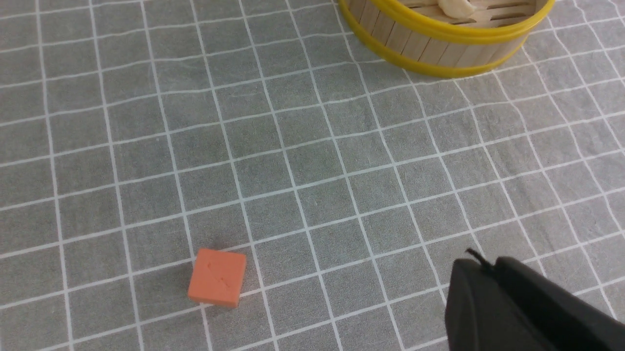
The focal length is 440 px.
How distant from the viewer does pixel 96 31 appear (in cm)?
43.0

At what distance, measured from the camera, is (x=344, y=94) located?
0.439 m

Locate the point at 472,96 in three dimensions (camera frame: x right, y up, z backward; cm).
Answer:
(16.3, 8.8, -46.1)

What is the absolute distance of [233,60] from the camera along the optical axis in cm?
43.7

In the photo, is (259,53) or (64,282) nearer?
(64,282)

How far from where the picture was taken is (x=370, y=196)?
1.307 feet

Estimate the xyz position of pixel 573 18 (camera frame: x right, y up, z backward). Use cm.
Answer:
(30.8, 19.5, -53.0)

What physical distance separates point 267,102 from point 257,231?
12.9 cm

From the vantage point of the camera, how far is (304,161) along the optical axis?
404 millimetres

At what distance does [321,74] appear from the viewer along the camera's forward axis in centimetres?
44.4

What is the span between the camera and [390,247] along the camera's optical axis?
0.382 meters

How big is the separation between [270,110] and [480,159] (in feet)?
0.687

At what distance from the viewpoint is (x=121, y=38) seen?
43.1 cm

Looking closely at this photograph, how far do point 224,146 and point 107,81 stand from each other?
0.127 metres

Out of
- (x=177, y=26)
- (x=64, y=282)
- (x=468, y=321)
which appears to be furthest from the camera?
(x=177, y=26)

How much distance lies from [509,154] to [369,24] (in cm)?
19.0

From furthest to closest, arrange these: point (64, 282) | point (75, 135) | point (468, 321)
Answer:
point (75, 135), point (64, 282), point (468, 321)

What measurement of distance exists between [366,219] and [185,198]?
158mm

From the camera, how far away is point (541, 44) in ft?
1.663

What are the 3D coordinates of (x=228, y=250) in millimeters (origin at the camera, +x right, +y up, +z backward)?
(-72, -57, -362)

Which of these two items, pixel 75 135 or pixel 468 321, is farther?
pixel 75 135

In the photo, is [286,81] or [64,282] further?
[286,81]

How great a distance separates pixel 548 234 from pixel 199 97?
349mm
